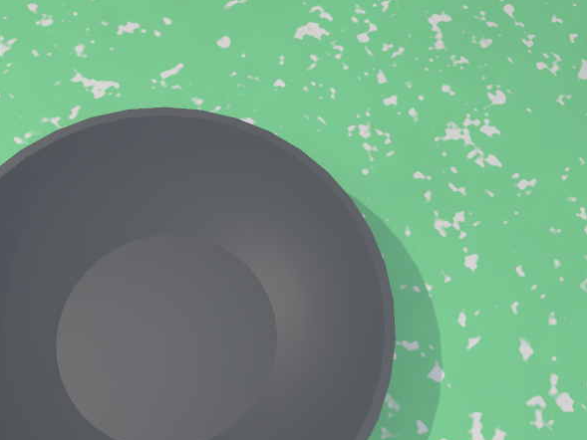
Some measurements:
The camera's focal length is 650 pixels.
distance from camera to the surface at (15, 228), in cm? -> 19.4
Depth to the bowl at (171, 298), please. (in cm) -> 20.9
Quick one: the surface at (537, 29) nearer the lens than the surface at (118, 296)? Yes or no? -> no
